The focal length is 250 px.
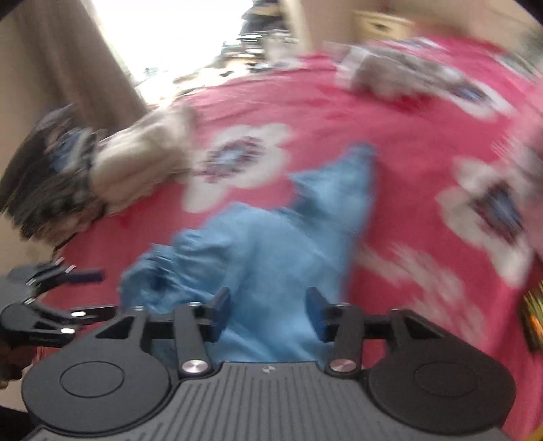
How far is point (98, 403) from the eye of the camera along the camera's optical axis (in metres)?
0.037

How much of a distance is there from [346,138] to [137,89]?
5.346 feet

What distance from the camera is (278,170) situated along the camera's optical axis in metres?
0.410

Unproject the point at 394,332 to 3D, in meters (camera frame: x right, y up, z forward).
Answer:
(0.040, -0.032, 0.072)

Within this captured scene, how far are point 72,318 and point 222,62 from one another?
95.91 inches

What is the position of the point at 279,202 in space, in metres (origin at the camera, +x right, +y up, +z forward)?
(0.012, 0.046, 0.366)

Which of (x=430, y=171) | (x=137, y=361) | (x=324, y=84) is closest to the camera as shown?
(x=137, y=361)

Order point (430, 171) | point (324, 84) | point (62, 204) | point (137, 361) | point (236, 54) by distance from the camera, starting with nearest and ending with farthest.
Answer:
point (137, 361), point (430, 171), point (62, 204), point (324, 84), point (236, 54)

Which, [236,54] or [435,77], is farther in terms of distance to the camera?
[236,54]

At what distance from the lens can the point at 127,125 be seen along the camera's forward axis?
1454 mm

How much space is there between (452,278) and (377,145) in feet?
0.837

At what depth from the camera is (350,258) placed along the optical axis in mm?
277

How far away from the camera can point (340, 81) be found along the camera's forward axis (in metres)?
0.560

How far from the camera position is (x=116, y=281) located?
1.249ft

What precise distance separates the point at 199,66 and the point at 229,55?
2.462 ft

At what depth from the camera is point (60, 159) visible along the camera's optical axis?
39.0cm

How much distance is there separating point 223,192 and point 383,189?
0.829 ft

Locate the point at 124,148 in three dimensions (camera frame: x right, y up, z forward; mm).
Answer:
(-311, 183, 450)

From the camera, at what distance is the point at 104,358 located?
5.2 cm

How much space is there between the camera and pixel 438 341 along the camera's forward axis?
2.39 inches

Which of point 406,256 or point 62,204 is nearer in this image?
point 406,256

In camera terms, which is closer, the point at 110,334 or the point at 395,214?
the point at 110,334

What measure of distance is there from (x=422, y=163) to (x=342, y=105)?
24.4 centimetres
